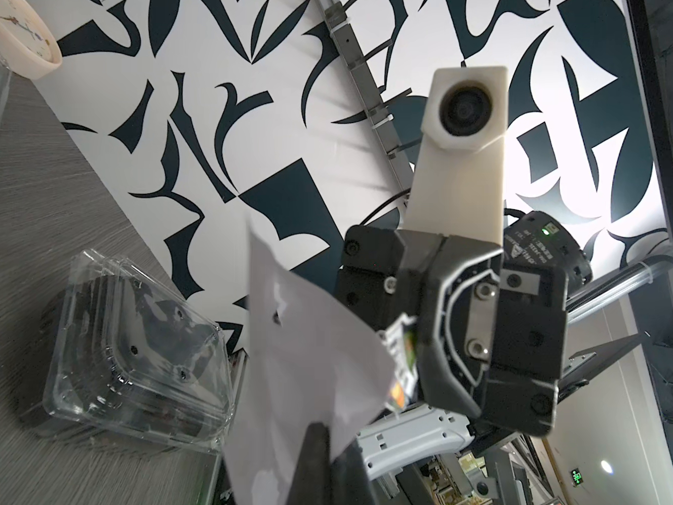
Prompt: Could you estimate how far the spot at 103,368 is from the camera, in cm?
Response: Roughly 25.7cm from the viewpoint.

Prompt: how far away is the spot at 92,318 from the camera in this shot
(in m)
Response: Around 0.276m.

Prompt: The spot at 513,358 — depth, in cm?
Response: Estimated at 14.7cm.

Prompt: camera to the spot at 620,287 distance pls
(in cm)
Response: 76.1cm.

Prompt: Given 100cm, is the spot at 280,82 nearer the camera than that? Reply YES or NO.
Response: YES

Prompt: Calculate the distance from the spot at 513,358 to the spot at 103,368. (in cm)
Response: approx 28.3cm

